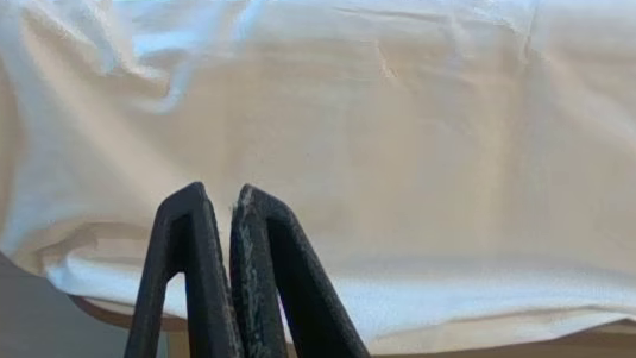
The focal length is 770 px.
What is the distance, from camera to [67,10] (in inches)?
19.25

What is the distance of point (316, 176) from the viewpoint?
0.553 m

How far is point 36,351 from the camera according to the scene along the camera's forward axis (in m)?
0.897

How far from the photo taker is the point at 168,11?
49.8 cm

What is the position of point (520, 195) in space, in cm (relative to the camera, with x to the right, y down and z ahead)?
(13.4, 1.3, 56.0)

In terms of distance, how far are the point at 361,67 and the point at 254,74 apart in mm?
68

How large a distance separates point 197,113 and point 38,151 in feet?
0.386

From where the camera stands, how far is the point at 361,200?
1.851ft

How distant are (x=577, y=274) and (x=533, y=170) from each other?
3.74 inches

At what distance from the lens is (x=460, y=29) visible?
50.1 centimetres

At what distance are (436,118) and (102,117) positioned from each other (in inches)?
8.70

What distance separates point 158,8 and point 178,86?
2.00 inches

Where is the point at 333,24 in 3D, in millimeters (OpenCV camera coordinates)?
(7, -95, 498)

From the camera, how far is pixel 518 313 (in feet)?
1.945

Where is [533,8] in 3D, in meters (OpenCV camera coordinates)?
(0.125, -0.100, 0.503)

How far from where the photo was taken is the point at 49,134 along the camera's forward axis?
1.693 feet

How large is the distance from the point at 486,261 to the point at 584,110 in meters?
0.128

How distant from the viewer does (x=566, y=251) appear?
58.3 centimetres
